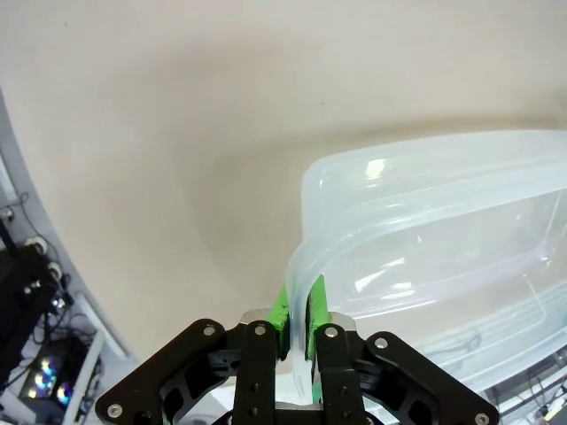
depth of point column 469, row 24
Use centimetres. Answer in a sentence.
Its depth is about 17.3 cm.
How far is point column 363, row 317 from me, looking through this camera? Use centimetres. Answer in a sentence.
Point column 363, row 317 sits about 28.0 cm away.
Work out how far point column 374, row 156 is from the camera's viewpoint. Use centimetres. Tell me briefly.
Somewhere near 21.5 cm.
